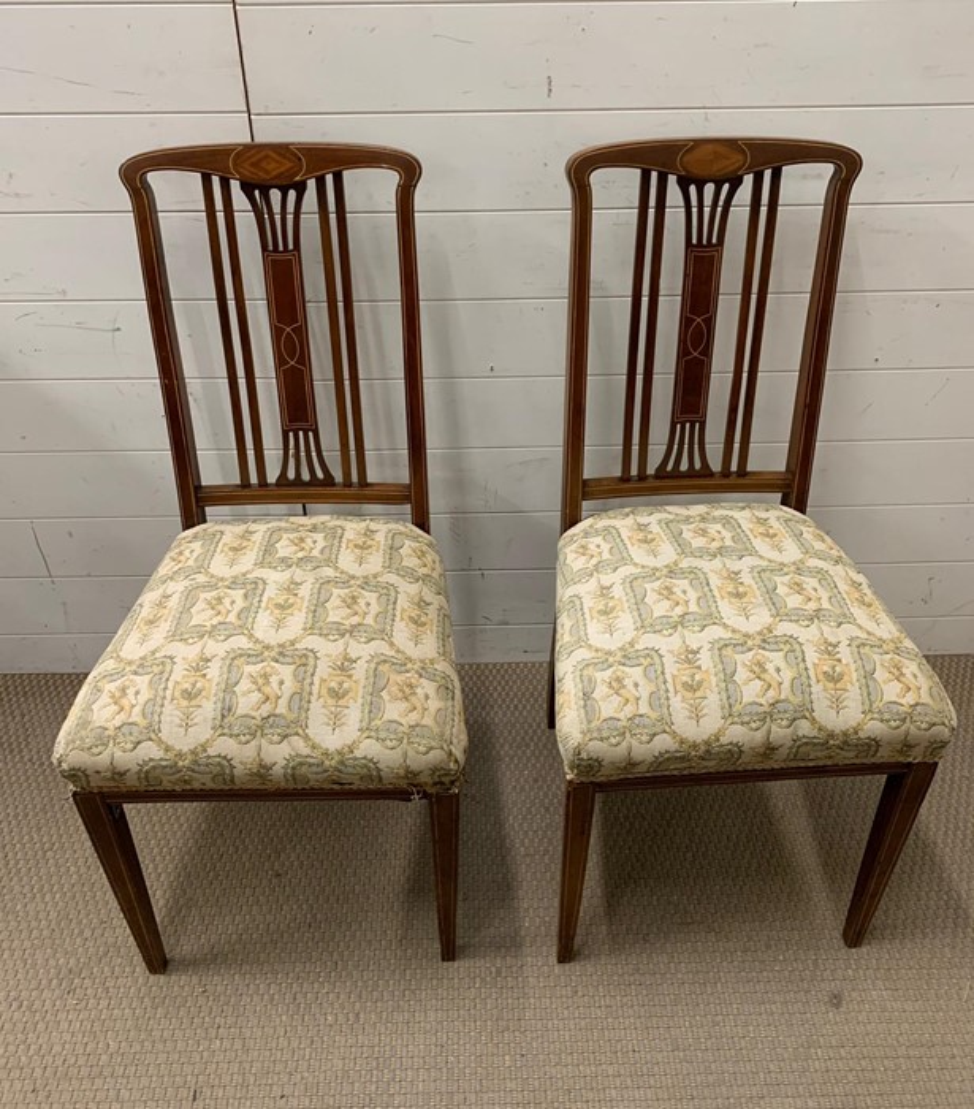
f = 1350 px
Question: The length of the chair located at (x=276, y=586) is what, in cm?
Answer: Looks like 101.4 centimetres.

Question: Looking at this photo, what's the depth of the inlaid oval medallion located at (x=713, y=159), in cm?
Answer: It's 164.7 centimetres away.

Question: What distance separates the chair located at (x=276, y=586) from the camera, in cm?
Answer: I'd say 166.1 centimetres.

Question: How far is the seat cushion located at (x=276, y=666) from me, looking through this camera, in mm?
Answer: That's 1556 millimetres.

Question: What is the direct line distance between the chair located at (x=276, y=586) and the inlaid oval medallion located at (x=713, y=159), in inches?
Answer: I'd say 29.4 inches.

